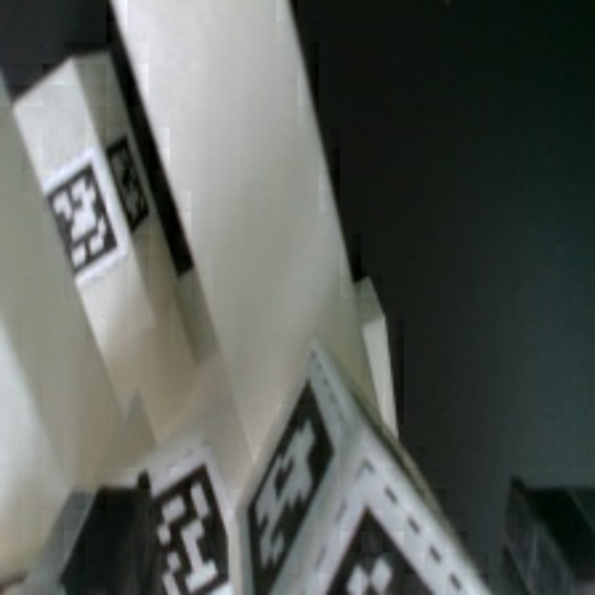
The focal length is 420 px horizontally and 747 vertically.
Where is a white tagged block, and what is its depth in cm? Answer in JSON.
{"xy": [336, 506], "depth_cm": 6.5}
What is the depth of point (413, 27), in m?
0.179
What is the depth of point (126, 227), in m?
0.164
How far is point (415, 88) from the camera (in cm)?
18.4
